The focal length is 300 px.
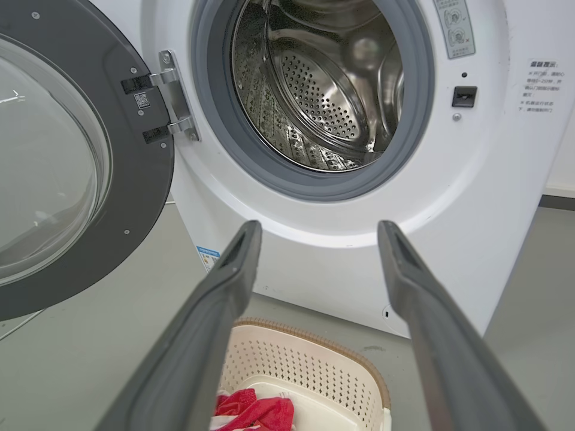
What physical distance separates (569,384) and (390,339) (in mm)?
317

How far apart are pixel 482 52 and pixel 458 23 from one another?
0.037m

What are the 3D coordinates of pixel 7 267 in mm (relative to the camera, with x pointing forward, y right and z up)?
(415, -376, -70)

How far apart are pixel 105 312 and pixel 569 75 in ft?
3.220

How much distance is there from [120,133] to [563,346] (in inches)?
33.81

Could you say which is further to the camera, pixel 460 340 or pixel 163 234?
pixel 163 234

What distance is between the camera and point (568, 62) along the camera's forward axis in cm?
23.1

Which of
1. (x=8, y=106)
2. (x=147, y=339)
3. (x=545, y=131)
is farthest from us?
(x=147, y=339)

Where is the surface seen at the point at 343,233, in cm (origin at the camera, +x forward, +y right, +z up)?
(48.8, 9.2, -2.9)

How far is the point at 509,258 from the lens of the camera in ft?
1.190

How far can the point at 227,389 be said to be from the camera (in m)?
0.518

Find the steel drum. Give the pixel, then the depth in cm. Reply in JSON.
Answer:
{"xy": [321, 90], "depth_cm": 75.3}

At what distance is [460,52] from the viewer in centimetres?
28.0

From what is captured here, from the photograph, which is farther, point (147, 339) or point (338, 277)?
point (147, 339)

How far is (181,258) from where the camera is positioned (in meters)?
0.922

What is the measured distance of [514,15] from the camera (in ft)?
0.761

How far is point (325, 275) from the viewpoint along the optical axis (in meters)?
0.554

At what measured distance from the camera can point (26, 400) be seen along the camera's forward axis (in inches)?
24.63
